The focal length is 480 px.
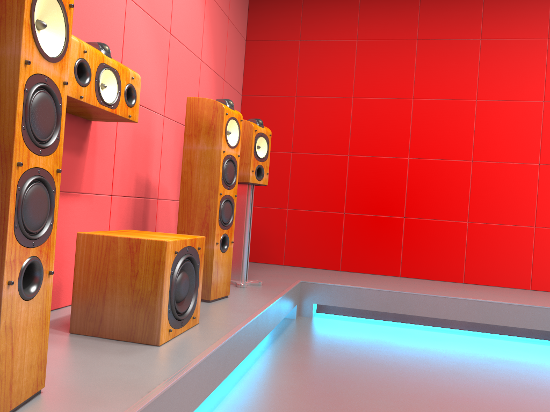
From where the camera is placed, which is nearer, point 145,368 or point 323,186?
point 145,368

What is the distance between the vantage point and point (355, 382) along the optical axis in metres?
2.12

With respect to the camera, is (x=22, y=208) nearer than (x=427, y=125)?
Yes

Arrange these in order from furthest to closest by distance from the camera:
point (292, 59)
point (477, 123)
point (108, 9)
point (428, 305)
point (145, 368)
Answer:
1. point (292, 59)
2. point (477, 123)
3. point (428, 305)
4. point (108, 9)
5. point (145, 368)

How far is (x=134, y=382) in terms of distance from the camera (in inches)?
50.4

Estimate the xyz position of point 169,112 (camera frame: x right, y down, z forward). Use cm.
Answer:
(-65, -57, 292)

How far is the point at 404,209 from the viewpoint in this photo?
3988 mm

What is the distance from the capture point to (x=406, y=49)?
401 cm

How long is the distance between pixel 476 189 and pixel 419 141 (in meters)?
0.60

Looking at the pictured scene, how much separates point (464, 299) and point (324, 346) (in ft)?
3.58

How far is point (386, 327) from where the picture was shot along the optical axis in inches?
127

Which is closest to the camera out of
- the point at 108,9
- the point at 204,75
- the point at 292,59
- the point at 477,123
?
the point at 108,9

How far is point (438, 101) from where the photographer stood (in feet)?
13.0

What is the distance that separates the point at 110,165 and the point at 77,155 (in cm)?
26

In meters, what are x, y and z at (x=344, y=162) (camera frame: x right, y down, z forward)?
(0.60, -0.38, 4.11)

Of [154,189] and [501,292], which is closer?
[154,189]

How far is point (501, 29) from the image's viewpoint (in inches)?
152

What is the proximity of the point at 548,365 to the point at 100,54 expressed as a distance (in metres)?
2.72

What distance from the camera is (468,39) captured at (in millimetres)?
3912

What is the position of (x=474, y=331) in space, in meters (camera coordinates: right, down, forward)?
(1.38, 0.87, 3.29)

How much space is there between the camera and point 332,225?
4119mm

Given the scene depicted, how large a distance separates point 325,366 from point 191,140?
1.31m

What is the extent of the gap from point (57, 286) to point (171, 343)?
672 mm
